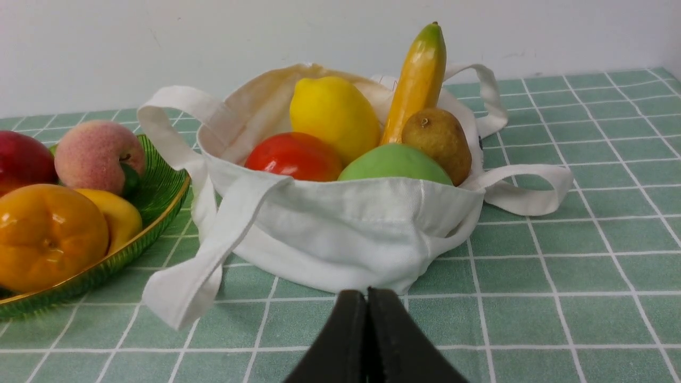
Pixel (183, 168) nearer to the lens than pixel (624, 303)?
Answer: No
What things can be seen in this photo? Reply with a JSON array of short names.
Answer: ["white cloth bag", "green bowl", "assorted fruit and vegetables", "checked tablecloth", "dark gripper"]
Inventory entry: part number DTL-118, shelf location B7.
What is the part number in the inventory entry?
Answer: The part number is DTL-118.
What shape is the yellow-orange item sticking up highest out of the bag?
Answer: It is long and slightly curved, with a narrowed tip.
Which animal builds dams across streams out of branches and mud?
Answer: The beaver
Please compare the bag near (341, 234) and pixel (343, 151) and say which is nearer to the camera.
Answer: The bag near (341, 234)
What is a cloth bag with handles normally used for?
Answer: Carrying groceries or other items
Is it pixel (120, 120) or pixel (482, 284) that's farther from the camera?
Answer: Pixel (120, 120)
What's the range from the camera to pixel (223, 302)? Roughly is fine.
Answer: 13 in
